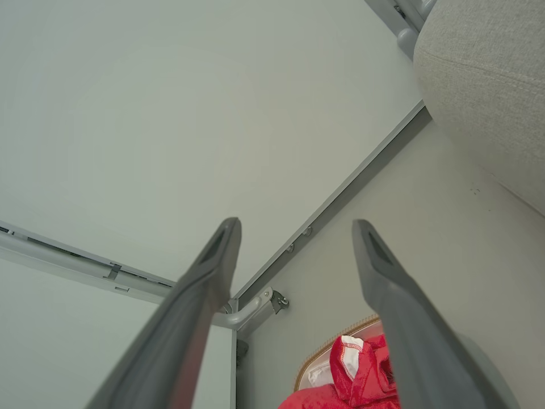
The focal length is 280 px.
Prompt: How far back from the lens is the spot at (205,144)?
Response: About 685 millimeters

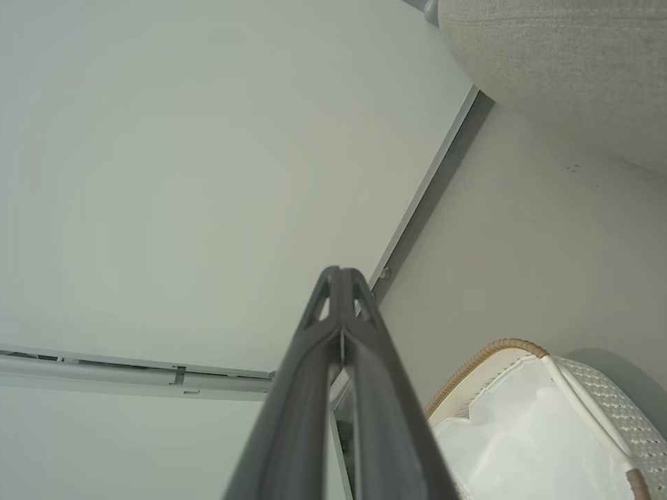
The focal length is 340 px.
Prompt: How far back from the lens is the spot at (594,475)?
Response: About 362 millimeters

